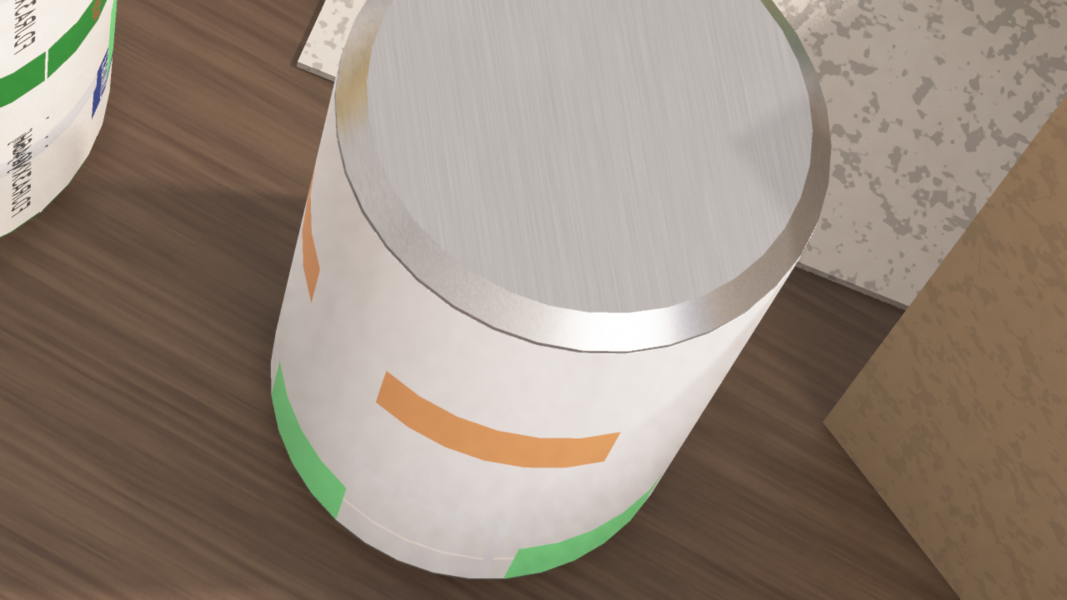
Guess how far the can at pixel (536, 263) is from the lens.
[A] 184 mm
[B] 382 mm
[B] 382 mm
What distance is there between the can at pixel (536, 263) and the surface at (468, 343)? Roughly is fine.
17 mm
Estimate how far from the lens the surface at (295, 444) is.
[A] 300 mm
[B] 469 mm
[B] 469 mm
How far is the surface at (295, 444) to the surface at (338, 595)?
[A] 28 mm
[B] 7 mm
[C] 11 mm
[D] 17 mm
[A] 28 mm
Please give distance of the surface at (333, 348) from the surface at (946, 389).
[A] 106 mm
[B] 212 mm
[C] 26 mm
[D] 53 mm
[A] 106 mm
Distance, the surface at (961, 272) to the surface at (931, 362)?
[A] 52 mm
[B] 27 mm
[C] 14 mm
[B] 27 mm
